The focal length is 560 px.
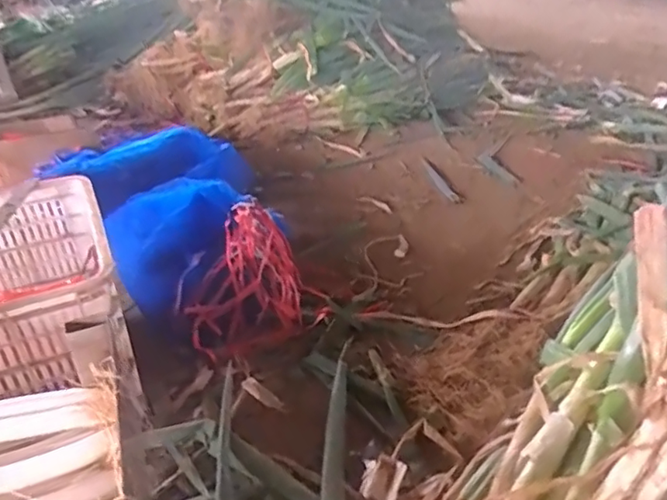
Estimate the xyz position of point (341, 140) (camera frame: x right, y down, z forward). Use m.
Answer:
(0.027, -0.363, 1.863)

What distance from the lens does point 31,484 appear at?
47.2cm

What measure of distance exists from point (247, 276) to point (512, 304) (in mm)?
559

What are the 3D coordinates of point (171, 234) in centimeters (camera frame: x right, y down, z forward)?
(-34.4, -3.2, 118.4)

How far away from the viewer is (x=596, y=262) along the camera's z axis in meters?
1.146

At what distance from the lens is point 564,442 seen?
0.615 meters

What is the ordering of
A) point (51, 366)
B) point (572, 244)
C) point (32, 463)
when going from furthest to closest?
point (572, 244) → point (51, 366) → point (32, 463)

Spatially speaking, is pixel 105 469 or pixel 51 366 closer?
pixel 105 469

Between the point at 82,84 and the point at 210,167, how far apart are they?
0.738 meters

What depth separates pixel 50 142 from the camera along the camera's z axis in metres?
1.390

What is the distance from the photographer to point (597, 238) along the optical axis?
3.816ft

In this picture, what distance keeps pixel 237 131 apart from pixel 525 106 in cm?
109.8

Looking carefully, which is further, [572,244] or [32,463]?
[572,244]

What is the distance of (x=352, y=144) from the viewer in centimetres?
186.7

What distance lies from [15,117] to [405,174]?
106.5 centimetres

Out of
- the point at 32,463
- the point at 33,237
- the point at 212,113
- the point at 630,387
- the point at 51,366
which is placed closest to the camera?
the point at 32,463

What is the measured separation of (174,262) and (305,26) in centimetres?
123.4

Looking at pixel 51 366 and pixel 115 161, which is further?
pixel 115 161

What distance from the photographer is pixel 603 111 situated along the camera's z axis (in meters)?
2.010

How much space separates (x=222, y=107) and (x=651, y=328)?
1507 millimetres

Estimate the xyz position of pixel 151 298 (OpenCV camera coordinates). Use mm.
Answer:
(-352, 94, 1081)

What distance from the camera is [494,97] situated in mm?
2167

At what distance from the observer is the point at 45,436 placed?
0.518 meters
